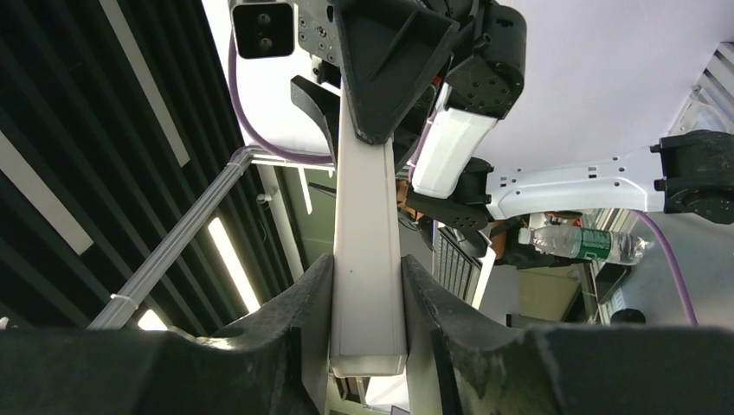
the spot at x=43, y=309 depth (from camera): 1.7 meters
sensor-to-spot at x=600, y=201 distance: 0.4 meters
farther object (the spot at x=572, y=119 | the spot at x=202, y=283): The spot at x=202, y=283
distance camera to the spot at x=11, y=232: 1.6 meters
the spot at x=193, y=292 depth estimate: 2.8 meters
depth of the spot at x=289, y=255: 3.8 meters
